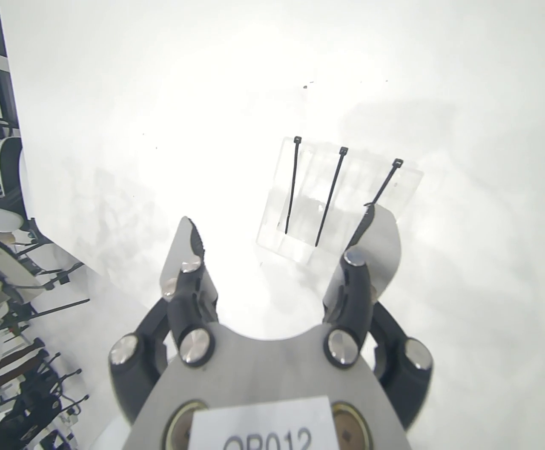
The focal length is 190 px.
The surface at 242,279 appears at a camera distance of 23.1 centimeters.
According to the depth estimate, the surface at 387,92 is 13.5 centimeters from the camera.
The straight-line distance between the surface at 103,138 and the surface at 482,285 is 44.6 centimeters.
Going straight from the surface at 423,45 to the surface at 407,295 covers 18.4 centimeters.
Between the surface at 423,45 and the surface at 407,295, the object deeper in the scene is the surface at 407,295.
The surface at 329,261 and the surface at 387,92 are 14.3 centimeters apart.
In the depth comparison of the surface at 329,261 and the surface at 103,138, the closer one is the surface at 329,261.
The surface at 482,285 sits 14.0 centimeters from the camera.
